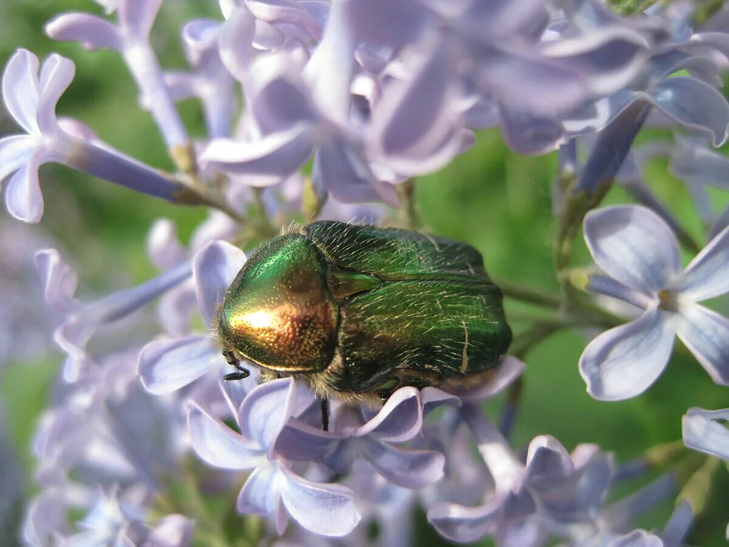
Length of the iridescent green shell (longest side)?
~1.6 centimeters
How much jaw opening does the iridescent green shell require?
~1.0 centimeters
